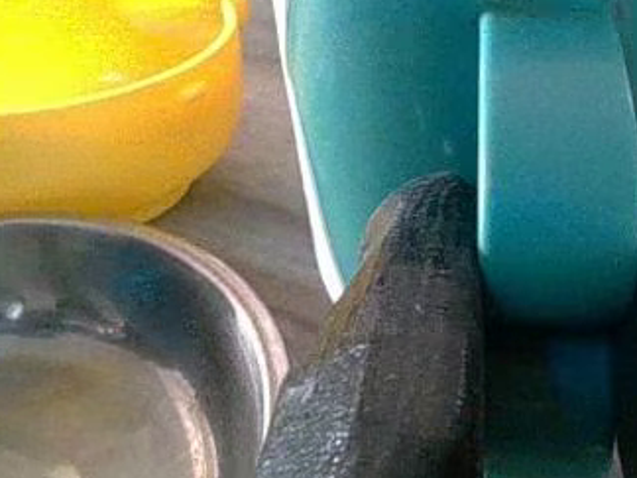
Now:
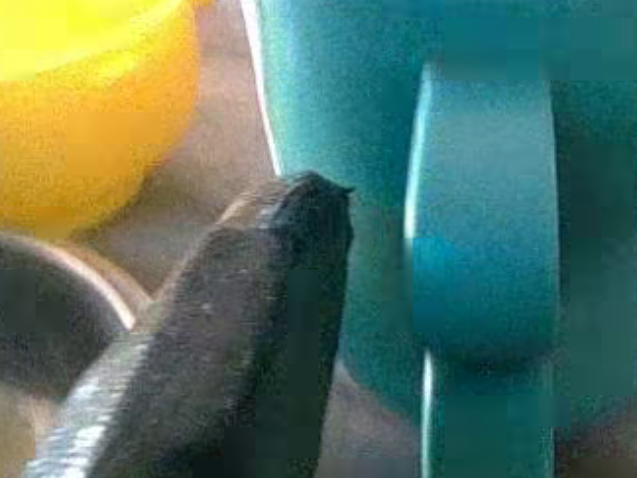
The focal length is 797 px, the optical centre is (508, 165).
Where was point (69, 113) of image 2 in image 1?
[155, 125]
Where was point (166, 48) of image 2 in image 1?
[226, 68]
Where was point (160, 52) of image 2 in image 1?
[222, 72]
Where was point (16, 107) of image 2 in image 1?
[117, 121]
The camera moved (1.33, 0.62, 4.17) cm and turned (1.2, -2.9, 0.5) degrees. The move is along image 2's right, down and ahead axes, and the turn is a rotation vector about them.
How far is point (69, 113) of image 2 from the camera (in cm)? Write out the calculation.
Same point in image 1: (155, 125)
Lens distortion: small
Without the rotation = (155, 125) rotated by (-1.2, 2.9, -0.5) degrees = (202, 145)
Parallax in x = 202 − 69 = 133 px
Pixels from centre = 202 − 508 = -306 px
Depth = (focal length × move right − pixels from centre × move ahead) ÷ parallax = (797 × 1.33 − (-306) × 4.17) ÷ 133 = (1060.01 − (-1276.02)) ÷ 133 = 2336.03 ÷ 133 = 17.6 cm
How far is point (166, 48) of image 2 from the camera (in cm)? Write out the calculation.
Same point in image 1: (226, 68)
Lens distortion: small
Without the rotation = (226, 68) rotated by (-1.2, 2.9, -0.5) degrees = (270, 89)
Parallax in x = 270 − 166 = 104 px
Pixels from centre = 270 − 508 = -238 px
Depth = (focal length × move right − pixels from centre × move ahead) ÷ parallax = (797 × 1.33 − (-238) × 4.17) ÷ 104 = (1060.01 − (-992.46)) ÷ 104 = 2052.47 ÷ 104 = 19.7 cm
